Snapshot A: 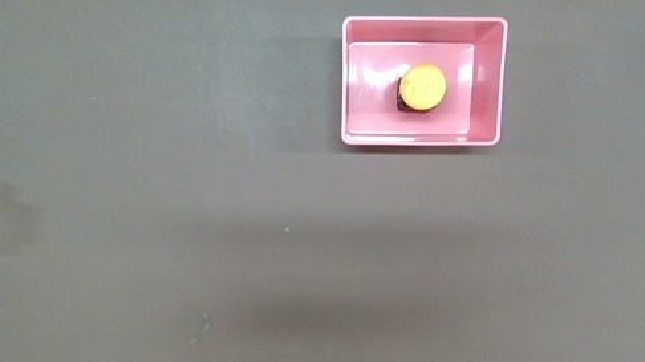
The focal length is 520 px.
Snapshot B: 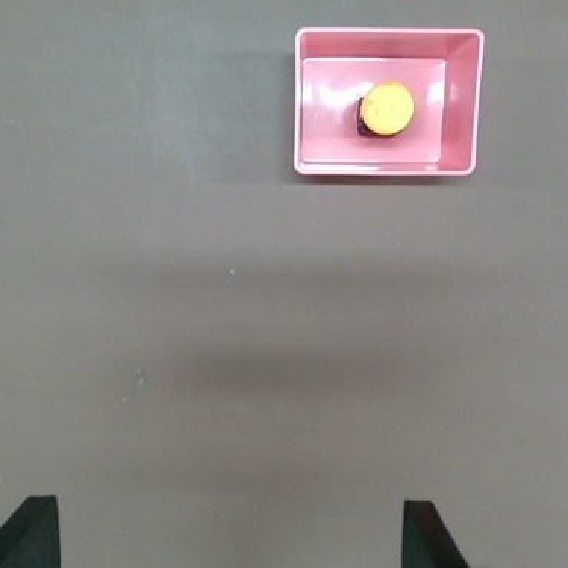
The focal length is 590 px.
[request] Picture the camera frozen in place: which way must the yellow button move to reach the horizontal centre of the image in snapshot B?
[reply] Left
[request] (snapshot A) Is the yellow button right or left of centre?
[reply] Right
